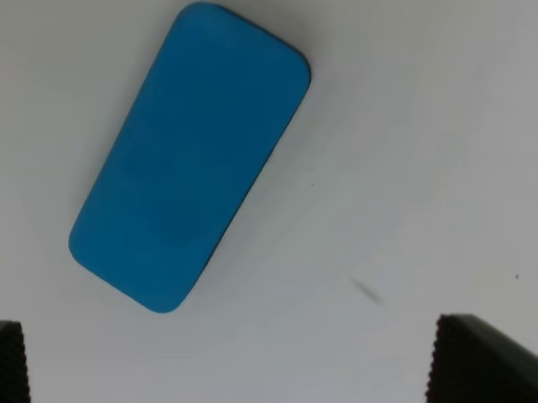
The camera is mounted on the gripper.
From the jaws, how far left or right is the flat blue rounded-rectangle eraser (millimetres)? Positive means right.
-9
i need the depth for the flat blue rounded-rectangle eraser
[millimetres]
226
